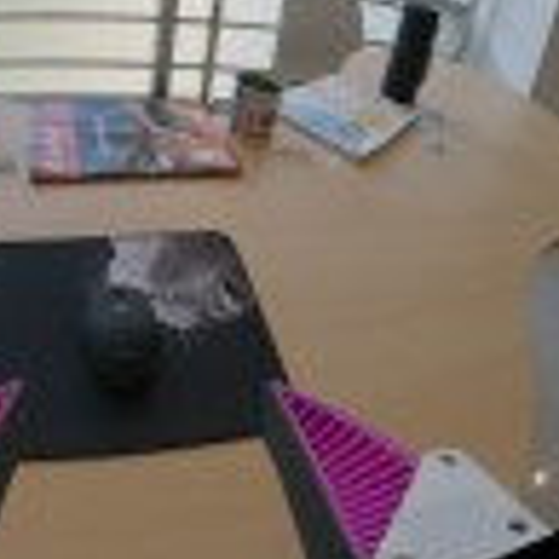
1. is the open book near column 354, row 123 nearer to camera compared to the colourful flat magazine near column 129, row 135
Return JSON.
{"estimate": false}
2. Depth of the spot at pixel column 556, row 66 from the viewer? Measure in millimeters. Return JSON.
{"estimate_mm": 1885}
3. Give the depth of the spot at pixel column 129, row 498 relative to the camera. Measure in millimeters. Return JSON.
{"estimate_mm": 342}
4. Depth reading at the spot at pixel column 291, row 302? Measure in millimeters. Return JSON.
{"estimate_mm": 526}
